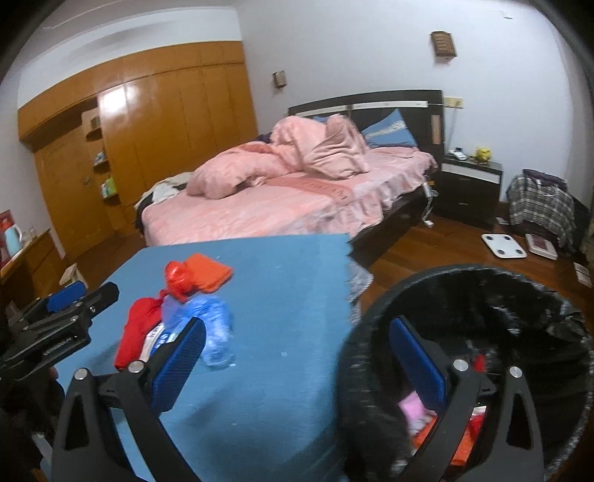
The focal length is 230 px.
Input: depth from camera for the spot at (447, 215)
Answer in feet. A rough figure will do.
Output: 5
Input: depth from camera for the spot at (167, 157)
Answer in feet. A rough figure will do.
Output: 8
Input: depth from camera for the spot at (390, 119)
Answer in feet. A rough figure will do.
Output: 5
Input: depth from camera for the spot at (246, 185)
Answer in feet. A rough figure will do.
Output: 4
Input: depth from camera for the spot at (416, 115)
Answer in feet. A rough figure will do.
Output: 5
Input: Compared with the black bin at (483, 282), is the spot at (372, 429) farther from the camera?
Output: no
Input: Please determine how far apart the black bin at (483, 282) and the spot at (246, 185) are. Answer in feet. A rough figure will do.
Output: 4
